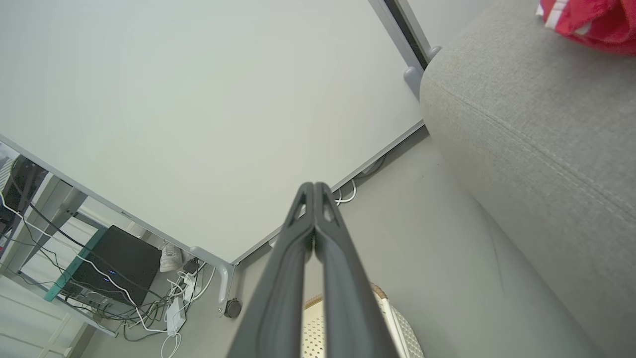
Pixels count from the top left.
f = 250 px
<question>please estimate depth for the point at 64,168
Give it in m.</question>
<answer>About 0.701 m</answer>
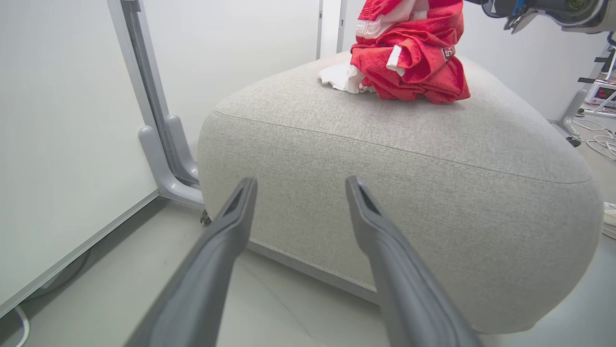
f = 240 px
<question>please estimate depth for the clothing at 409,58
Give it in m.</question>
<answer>About 0.269 m</answer>
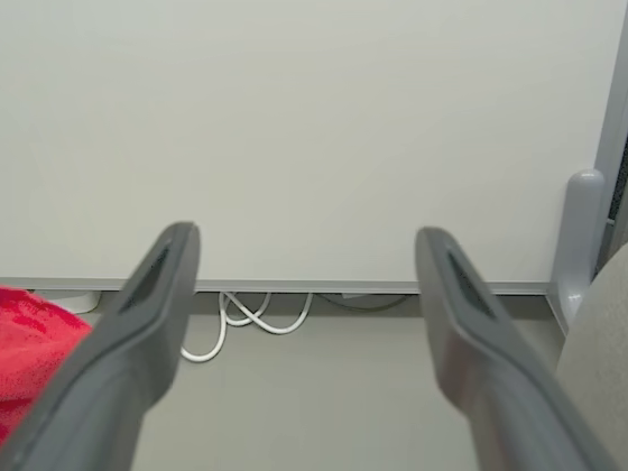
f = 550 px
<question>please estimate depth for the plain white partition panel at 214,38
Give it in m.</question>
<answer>About 0.580 m</answer>
